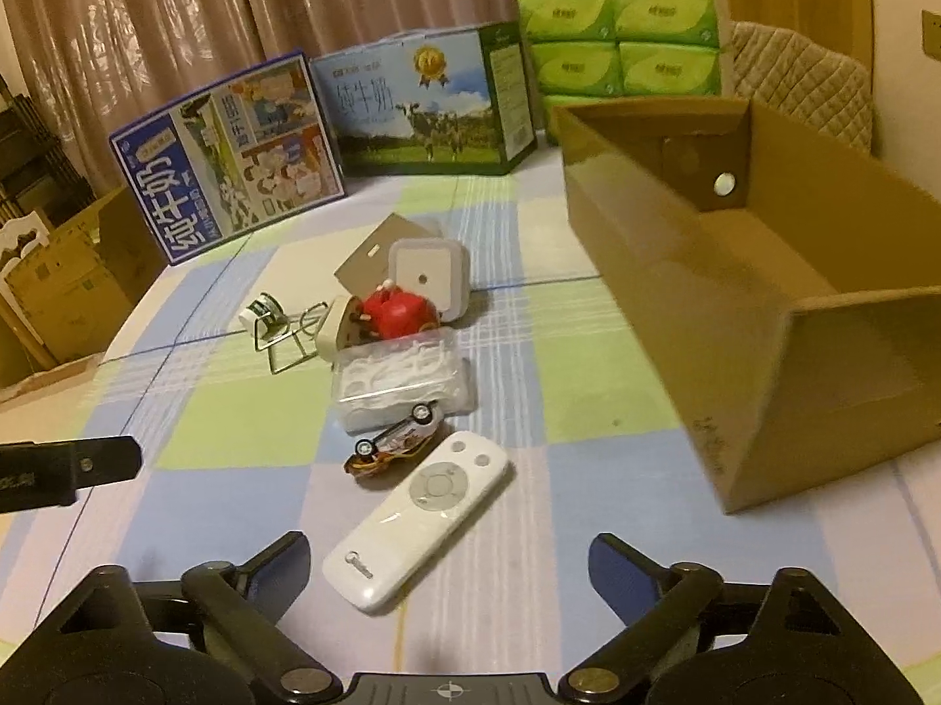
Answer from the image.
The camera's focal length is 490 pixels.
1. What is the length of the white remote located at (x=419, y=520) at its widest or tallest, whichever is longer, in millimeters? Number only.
115
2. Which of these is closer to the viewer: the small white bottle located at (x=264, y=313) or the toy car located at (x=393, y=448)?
toy car
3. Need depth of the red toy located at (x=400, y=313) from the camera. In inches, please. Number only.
13.0
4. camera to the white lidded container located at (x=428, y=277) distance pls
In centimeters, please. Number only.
36.2
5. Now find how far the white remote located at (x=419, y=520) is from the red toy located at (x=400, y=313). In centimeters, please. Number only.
15.1
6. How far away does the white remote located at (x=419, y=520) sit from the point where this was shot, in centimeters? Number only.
24.5
